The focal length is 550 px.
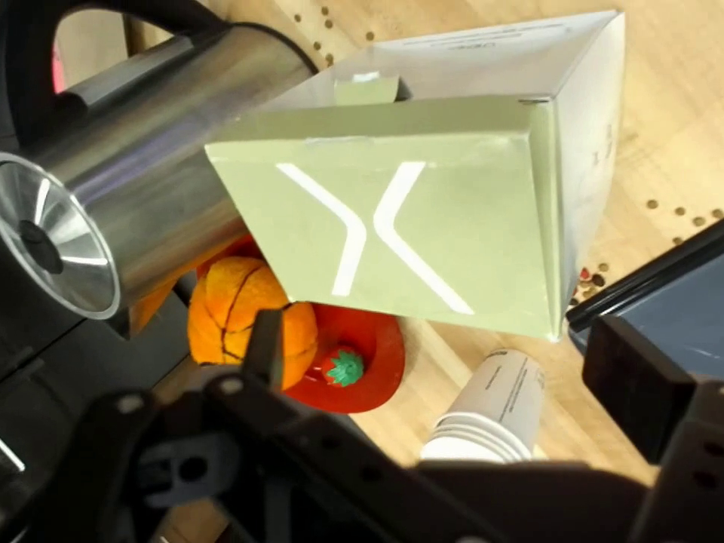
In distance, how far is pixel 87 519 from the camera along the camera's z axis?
0.08m

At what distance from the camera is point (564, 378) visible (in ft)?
1.57

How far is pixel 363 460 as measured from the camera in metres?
0.09

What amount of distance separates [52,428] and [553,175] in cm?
222.9

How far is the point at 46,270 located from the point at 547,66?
0.31 m

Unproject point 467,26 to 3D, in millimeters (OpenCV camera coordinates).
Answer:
(68, -158, 359)

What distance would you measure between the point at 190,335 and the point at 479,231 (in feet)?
1.28

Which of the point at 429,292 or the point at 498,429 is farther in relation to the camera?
the point at 498,429

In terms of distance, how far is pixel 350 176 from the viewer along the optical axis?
0.825 ft

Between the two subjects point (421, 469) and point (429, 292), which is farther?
point (429, 292)

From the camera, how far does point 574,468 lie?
9.8 centimetres

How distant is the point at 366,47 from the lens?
15.73 inches

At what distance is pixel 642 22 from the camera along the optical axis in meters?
0.31

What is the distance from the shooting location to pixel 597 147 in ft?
0.94

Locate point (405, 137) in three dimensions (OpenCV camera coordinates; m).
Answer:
(0.017, -0.054, 0.223)

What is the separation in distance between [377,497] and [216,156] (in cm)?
22.8

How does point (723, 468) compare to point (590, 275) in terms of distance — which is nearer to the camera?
point (723, 468)
